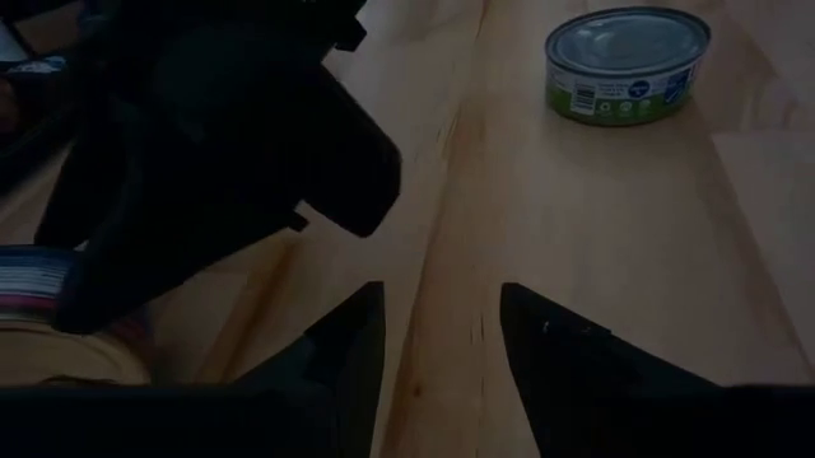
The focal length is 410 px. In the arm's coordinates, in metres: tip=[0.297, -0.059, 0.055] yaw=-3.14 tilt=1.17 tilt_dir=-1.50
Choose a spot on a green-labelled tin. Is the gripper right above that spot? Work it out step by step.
Green-labelled tin: at (624, 51)
Spot straight below the gripper: (465, 402)
Error right in the image ≈ 0.107 m
Error up in the image ≈ 0.168 m
Image right, in the arm's axes = (cos(yaw), sin(yaw)) = (cos(-3.14), sin(-3.14)) = (-1.000, -0.002)
Image up, in the arm's axes = (-sin(yaw), cos(yaw)) = (0.002, -1.000)
Move = error right × image right + error up × image up = 0.107 × (-1.000, -0.002) + 0.168 × (0.002, -1.000) = (-0.107, -0.168) m
Goal = tip + move = (0.297, -0.059) + (-0.107, -0.168) = (0.190, -0.227) m
Distance to move = √((-0.107)² + (-0.168)²) = 0.199 m
Lined up (within 0.02 m)? 0.199 ≥ 0.02, so no
